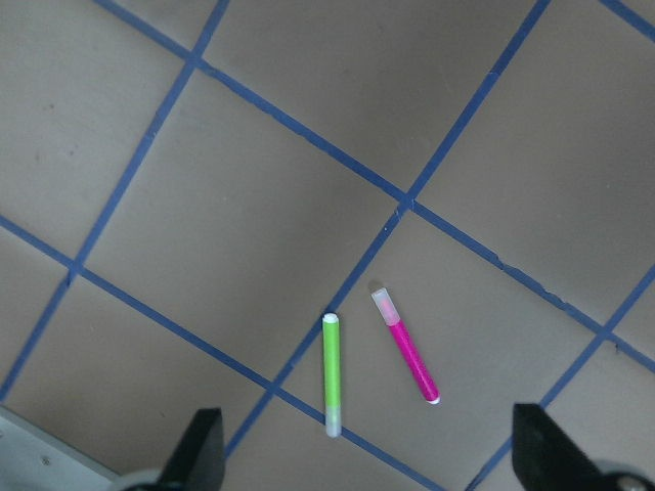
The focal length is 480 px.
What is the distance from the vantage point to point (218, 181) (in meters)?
0.459

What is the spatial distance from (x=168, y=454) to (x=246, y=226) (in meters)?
0.274

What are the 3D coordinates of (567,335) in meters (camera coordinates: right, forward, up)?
(0.237, 0.475, -0.089)

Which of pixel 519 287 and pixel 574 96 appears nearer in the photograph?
pixel 574 96

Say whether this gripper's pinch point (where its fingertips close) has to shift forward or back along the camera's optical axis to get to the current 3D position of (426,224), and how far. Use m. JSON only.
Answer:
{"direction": "forward", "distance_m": 0.298}

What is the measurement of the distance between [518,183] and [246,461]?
1.332 ft

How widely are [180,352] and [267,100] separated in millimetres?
271

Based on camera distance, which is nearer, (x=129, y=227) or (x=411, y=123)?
(x=411, y=123)

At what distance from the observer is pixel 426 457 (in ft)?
1.677

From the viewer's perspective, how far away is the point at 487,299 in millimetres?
471

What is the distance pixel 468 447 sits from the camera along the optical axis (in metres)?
0.506

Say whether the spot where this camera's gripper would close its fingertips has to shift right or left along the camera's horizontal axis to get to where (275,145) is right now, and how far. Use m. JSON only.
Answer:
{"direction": "left", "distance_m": 0.063}

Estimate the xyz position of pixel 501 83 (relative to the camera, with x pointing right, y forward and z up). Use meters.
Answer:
(0.155, 0.428, 0.146)

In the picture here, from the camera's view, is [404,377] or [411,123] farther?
[404,377]

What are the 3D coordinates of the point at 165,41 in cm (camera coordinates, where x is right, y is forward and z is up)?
(-15.0, 43.4, 18.7)

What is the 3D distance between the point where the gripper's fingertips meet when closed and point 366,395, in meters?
0.354

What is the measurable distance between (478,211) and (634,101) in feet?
0.546

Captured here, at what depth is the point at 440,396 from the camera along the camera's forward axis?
0.495m

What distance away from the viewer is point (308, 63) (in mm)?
433

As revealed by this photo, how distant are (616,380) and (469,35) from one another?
14.57 inches

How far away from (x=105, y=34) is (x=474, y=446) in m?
0.548

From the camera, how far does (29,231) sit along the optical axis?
47.8cm

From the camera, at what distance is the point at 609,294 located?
46.5 centimetres

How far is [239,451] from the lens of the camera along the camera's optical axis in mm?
519

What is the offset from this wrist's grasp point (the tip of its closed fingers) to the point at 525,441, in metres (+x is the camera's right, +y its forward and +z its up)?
(0.043, -0.026, 0.002)
